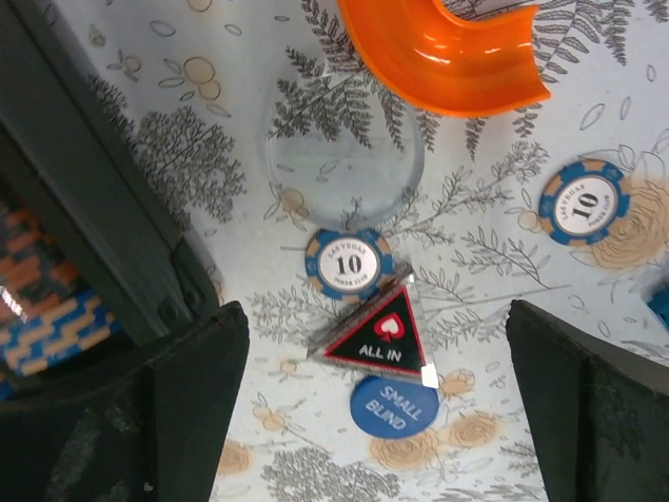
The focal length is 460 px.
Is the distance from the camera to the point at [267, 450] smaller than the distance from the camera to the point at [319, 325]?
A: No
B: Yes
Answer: A
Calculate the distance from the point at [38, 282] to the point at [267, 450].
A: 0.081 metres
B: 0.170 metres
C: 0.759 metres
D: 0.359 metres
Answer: B
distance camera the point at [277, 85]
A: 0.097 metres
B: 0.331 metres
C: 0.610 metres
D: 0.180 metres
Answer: D
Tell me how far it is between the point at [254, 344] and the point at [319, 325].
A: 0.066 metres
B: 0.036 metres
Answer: B
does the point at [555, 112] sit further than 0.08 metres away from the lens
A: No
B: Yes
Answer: B
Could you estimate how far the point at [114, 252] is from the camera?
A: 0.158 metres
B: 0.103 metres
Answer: A
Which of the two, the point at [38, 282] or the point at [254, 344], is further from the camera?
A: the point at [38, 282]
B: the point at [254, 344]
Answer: B
